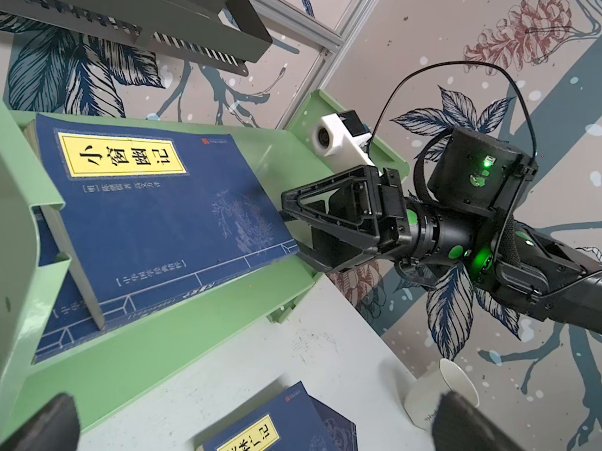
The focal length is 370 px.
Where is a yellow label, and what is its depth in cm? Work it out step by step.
Pixel: (122, 156)
Endpoints: (64, 154), (181, 162)
Size in the image = √((181 - 64)² + (162 - 154)²) = 117 px
Real size ≈ 8.9 cm
Distance from the camera = focal length × real size / size in the image = 370 × 8.9 / 117 = 28.1 cm
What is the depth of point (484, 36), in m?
0.705
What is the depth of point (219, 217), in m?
0.298
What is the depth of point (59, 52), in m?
0.511
